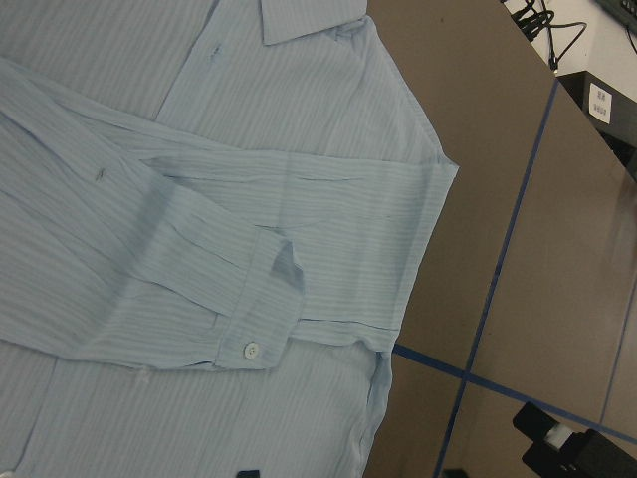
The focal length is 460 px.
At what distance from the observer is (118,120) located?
0.956 ft

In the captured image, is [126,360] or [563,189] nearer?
[126,360]

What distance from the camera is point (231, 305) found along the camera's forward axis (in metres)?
0.343

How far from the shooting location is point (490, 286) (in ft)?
1.792

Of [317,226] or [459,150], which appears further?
[459,150]

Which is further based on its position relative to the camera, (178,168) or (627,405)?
(627,405)

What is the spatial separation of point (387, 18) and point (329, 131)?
0.129 m

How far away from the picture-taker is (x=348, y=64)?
1.303ft

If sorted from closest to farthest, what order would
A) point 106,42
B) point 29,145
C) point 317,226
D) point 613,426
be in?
point 29,145
point 106,42
point 317,226
point 613,426

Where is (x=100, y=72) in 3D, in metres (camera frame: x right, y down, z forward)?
(-0.135, -0.105, 0.285)

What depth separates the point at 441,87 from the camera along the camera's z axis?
0.474 metres

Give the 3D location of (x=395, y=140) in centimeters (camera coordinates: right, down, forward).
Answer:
(7.2, -9.5, 43.7)

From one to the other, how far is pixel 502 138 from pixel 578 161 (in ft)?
0.616

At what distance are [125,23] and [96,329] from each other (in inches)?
7.60

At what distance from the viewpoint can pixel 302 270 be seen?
1.253 ft

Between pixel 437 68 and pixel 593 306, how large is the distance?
47.8 centimetres

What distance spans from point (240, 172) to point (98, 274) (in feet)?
0.394

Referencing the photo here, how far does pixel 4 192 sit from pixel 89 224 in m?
0.047

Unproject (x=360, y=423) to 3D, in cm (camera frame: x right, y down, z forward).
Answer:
(3.9, 16.8, 42.8)

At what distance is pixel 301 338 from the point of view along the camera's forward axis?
383mm

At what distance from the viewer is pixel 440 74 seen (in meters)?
0.472

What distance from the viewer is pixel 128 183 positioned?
0.296 m

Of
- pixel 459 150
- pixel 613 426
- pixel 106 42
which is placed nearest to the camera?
pixel 106 42
